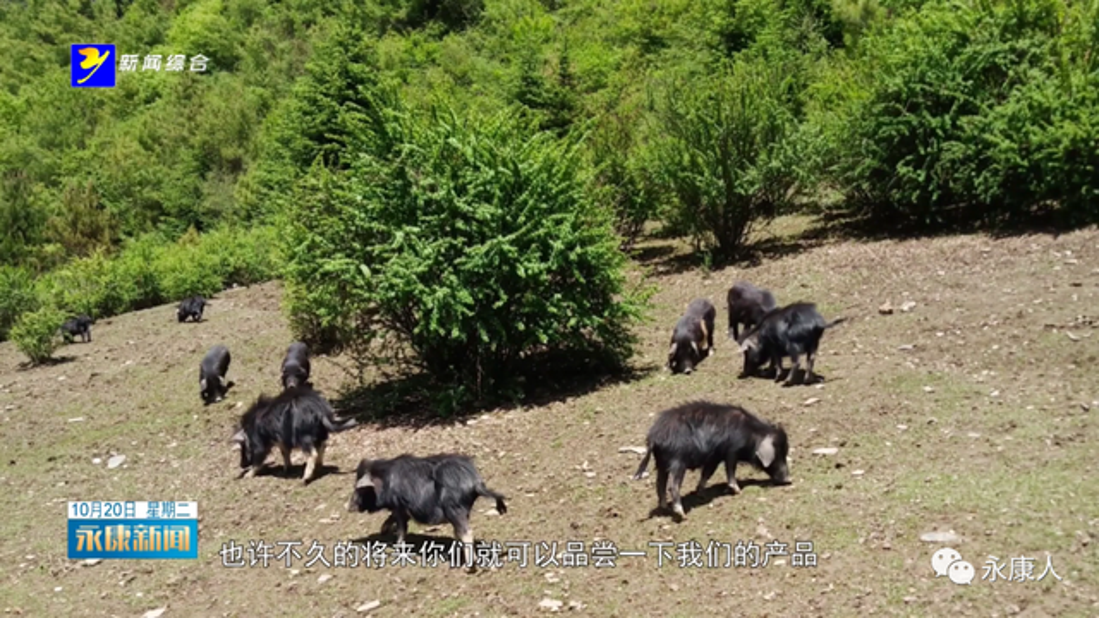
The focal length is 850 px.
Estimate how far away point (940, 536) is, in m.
5.779
